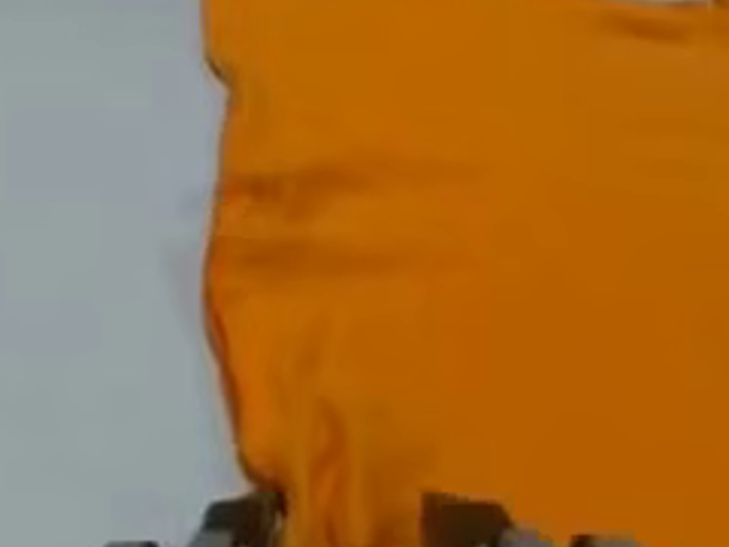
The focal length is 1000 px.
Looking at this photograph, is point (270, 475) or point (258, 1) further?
point (258, 1)

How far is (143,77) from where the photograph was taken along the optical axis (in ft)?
1.279

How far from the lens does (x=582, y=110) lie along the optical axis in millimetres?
464

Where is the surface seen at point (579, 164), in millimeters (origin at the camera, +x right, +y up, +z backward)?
(88, 45, -415)

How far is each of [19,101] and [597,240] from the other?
21.6 centimetres

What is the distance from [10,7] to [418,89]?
0.178 metres

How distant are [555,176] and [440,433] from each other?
0.169m

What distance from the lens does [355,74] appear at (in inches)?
17.12

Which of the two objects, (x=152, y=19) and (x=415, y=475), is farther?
(x=152, y=19)

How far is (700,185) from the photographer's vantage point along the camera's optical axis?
42.9 cm

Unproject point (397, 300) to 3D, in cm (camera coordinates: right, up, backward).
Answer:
(1.0, -0.8, -30.8)

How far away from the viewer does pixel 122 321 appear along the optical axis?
270 millimetres

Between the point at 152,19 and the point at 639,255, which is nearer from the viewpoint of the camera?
the point at 639,255

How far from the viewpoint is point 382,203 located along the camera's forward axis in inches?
13.84

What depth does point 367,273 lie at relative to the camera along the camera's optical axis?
31.6 cm

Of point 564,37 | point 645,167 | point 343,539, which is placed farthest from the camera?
point 564,37

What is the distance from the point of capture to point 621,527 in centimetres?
25.2

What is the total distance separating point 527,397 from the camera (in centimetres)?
28.5

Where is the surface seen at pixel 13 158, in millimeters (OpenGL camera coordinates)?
(-116, 38, -321)

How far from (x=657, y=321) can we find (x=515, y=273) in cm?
4.9

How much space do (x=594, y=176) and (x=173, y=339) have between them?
0.688 feet

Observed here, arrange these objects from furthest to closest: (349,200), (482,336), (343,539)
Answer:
1. (349,200)
2. (482,336)
3. (343,539)

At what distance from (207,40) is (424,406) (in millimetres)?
225
